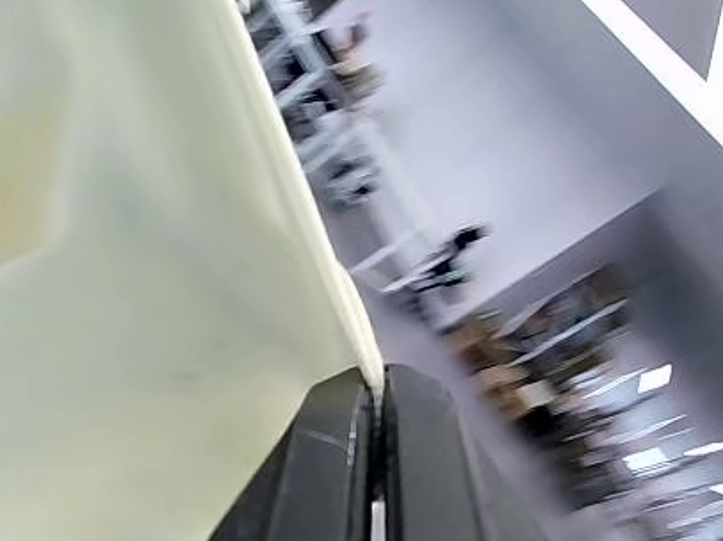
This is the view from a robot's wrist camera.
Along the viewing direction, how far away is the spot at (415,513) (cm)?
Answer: 5.9 centimeters or so.
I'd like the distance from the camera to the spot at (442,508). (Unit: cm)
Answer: 6.0 centimeters from the camera.
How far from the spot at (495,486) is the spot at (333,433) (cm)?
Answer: Estimated: 2.2 centimeters.
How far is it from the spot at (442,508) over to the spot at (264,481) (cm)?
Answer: Just about 2.2 centimeters.
